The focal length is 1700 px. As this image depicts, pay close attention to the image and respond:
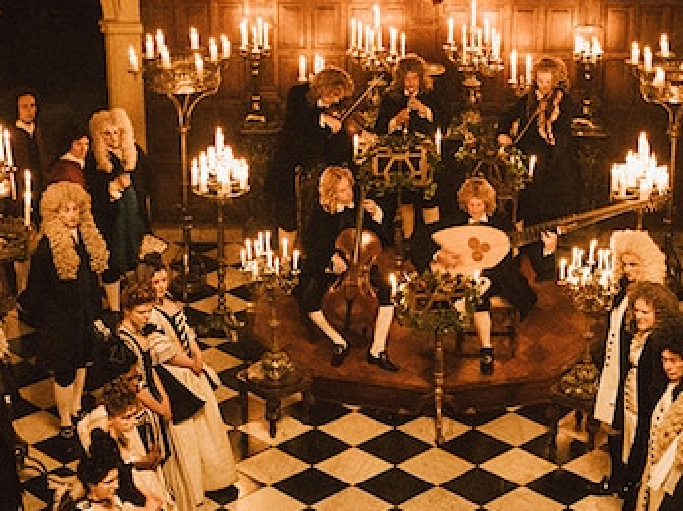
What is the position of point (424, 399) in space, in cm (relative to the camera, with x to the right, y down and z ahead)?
(60, 104, 1222)

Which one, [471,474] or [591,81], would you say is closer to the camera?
[471,474]

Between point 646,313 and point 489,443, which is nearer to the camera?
point 646,313

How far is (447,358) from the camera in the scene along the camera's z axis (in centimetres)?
1265

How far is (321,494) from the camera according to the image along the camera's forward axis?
11321mm

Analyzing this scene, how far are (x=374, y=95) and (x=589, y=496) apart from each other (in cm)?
396

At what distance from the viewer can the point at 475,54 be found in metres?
14.6

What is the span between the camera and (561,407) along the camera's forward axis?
12.2m

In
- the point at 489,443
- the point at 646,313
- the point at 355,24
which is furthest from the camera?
the point at 355,24

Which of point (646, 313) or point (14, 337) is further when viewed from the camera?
point (14, 337)

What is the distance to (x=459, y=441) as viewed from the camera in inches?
474

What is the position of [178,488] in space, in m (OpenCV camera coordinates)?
(-1.02, 1.46, 10.62)

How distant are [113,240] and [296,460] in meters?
2.44

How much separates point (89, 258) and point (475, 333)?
3.00m

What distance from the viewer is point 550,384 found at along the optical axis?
1235 cm

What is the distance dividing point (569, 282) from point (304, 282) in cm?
227

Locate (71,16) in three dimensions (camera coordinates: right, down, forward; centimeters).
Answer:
(-322, -285, 2077)

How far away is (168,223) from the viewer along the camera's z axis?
1578 centimetres

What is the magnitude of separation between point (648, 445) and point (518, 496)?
1.30 m

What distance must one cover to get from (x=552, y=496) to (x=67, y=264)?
3624 mm

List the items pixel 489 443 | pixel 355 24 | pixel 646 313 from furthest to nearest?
pixel 355 24 → pixel 489 443 → pixel 646 313

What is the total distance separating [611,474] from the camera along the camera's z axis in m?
11.3

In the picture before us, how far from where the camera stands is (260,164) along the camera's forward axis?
50.1ft
